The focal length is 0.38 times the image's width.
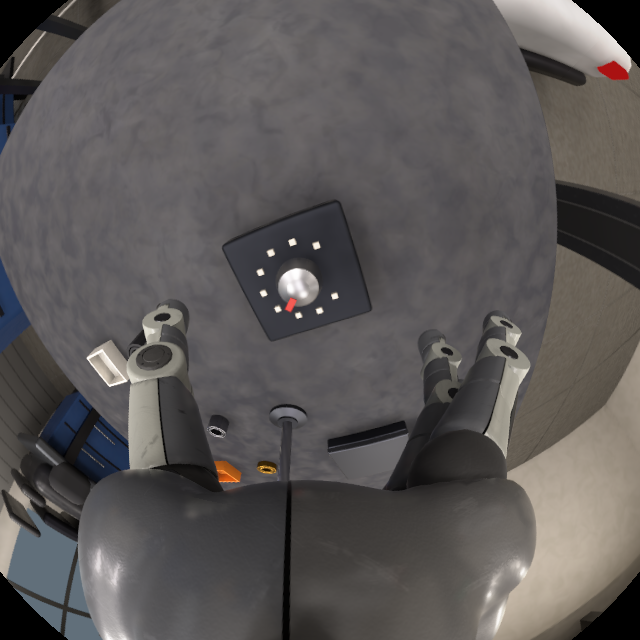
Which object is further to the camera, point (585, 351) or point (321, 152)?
point (585, 351)

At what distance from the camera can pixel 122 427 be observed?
476mm

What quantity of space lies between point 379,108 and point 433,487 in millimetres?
294

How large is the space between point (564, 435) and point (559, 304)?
451.6 cm

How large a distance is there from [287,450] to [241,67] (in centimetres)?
51.1

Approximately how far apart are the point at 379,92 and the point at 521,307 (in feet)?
1.224

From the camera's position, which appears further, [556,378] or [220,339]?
[556,378]

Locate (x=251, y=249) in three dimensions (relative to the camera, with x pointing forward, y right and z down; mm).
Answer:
(234, -69, -71)

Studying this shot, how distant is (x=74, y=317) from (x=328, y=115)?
0.526 metres

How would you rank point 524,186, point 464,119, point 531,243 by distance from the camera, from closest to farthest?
point 464,119 < point 524,186 < point 531,243

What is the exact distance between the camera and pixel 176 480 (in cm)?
3.7

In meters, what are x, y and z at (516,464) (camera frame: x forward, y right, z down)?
(3.099, 3.838, 2.823)

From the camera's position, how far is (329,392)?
383 mm

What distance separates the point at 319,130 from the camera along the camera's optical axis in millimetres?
198

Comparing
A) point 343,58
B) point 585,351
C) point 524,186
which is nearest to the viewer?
point 343,58

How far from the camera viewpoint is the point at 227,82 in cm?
15.9

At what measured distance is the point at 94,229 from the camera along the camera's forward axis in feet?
0.745

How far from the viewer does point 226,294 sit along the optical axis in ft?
0.954

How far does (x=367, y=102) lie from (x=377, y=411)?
0.459 metres

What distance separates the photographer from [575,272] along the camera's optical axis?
1.136 meters

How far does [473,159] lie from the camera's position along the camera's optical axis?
0.205 meters

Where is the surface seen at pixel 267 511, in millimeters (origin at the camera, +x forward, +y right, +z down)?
(25, -7, 26)

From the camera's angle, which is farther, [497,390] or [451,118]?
[451,118]
